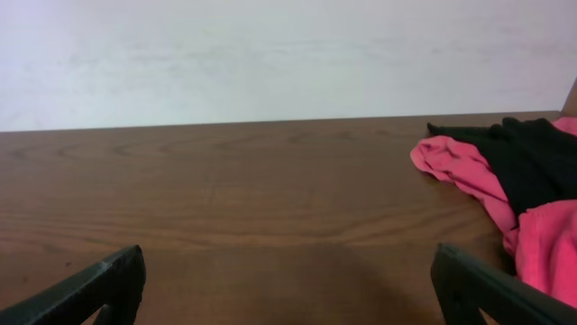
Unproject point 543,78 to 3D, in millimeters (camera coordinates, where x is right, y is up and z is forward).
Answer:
(494, 158, 556)

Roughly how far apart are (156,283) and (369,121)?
471 millimetres

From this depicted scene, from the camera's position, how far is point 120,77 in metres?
0.573

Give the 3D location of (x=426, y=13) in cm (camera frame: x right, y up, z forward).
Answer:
(24.5, 25.6, 50.5)

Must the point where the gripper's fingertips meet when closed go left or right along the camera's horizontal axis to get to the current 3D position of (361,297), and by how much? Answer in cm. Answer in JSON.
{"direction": "right", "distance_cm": 6.9}

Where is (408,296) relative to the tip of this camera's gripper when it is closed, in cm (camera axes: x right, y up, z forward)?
(11.2, -8.8, 16.8)

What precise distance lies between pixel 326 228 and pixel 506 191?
0.227 meters

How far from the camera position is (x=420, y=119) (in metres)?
0.589

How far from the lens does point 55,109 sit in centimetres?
61.3

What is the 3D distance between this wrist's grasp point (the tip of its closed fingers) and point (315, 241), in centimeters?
23.9

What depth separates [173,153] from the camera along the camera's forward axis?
20.23 inches

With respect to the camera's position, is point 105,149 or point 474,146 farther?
point 105,149

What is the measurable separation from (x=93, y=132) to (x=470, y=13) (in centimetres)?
75.7

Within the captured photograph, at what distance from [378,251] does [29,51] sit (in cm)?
70.6

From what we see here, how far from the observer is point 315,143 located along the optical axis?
1.720 feet

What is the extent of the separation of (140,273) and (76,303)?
0.091 ft

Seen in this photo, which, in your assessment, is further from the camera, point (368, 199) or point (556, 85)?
point (556, 85)

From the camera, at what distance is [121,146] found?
0.544 meters

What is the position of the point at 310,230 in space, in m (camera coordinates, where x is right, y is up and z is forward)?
(0.029, -0.080, 0.339)

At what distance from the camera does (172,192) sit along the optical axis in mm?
412

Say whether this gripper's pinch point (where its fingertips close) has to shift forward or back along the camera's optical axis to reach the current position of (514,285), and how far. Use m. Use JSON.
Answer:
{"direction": "back", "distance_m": 0.029}

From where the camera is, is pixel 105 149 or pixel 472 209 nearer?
pixel 472 209

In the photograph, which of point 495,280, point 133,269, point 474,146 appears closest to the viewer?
point 495,280

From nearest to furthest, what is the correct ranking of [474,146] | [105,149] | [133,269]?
[133,269]
[474,146]
[105,149]

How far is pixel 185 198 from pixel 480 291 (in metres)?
0.378

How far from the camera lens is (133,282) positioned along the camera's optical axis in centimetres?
8.9

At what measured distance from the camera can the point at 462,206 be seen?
1.196 feet
